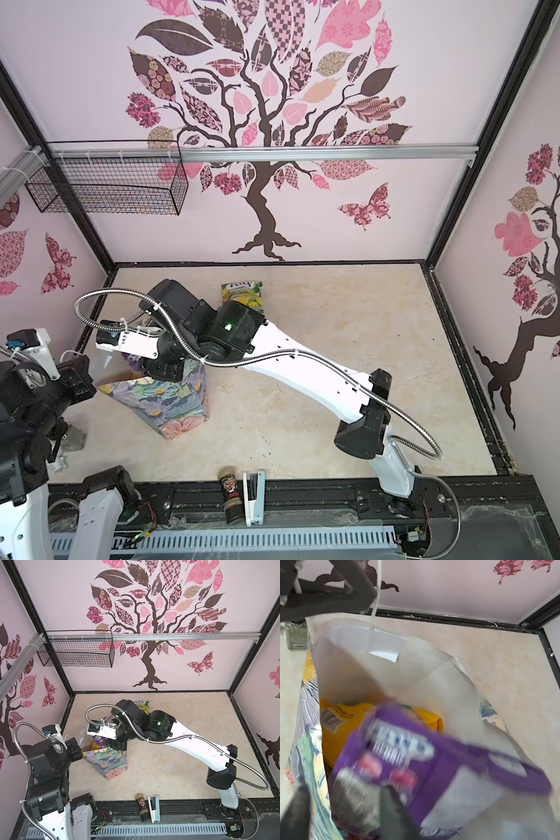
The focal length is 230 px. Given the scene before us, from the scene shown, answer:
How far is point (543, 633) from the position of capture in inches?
29.46

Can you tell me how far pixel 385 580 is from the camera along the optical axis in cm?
52.1

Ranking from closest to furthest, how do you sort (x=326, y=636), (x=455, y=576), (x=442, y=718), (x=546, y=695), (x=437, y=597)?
(x=326, y=636) < (x=442, y=718) < (x=455, y=576) < (x=437, y=597) < (x=546, y=695)

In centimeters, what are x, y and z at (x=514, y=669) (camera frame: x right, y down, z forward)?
(20.7, -7.3, 64.4)

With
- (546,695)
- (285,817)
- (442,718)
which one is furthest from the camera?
(546,695)

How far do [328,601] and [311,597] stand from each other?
0.011 meters

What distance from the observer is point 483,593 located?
630mm

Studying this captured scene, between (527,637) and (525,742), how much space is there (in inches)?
10.47

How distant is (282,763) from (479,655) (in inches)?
18.94

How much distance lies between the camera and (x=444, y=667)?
242mm

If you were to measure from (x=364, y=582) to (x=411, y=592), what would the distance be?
47.4 cm

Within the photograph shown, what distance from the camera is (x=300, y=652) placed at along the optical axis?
1.372ft

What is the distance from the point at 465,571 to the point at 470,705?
405 mm

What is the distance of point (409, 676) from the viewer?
27.4 centimetres

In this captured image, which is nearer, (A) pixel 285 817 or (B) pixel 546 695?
(A) pixel 285 817

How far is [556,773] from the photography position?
59.5 cm

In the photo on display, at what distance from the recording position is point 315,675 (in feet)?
0.555

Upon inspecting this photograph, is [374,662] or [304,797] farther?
[374,662]

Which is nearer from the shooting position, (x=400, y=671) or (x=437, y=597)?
(x=400, y=671)

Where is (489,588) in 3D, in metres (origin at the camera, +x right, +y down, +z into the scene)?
(0.160, -0.256, 0.616)

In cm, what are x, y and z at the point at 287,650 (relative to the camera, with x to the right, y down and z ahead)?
(-26.0, -9.0, 40.6)

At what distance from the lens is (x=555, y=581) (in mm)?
639

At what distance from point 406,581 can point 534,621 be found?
1.270ft
